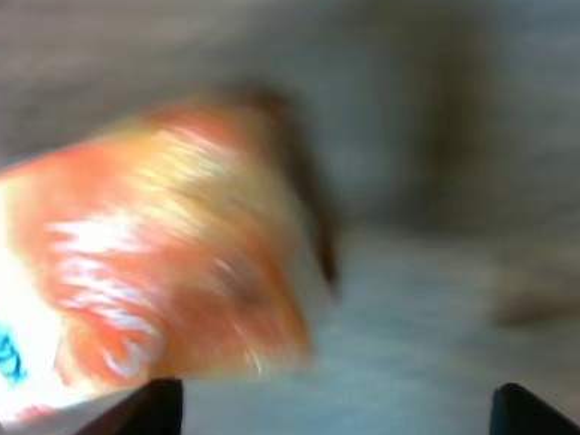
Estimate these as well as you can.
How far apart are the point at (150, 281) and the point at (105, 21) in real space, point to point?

From the point at (150, 281) to the point at (105, 21) it is 5.8 cm.

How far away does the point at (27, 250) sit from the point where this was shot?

The depth of the point at (27, 250) is 10.7 cm.

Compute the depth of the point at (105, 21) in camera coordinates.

The camera sees the point at (105, 21) at a depth of 11.0 cm.

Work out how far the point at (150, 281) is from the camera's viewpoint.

Seen from the camera, the point at (150, 281) lies at a depth of 10.3 cm.

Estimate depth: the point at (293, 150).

Relative to the camera, the point at (293, 150) sits at a depth of 10.8 cm.

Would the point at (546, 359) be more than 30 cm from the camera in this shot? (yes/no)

No

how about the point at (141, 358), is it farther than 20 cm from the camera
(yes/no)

No

